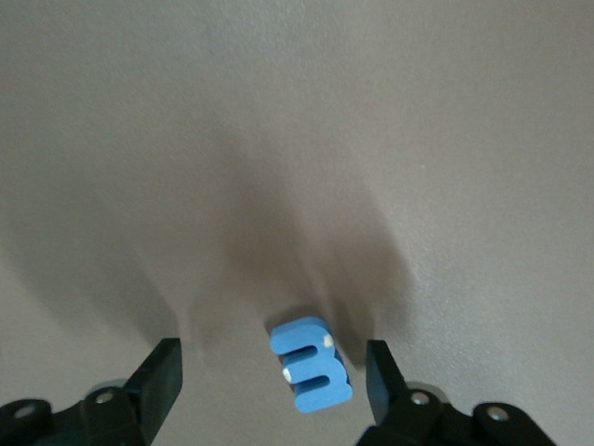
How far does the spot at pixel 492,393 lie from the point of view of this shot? It's 6 inches away.
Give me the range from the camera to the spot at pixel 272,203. It's about 6 inches away.
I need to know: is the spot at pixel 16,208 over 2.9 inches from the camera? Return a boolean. true
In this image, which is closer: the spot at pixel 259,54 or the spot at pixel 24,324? the spot at pixel 259,54
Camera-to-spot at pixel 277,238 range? It's 6 inches away.
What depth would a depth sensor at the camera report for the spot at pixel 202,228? Somewhere near 6 inches.
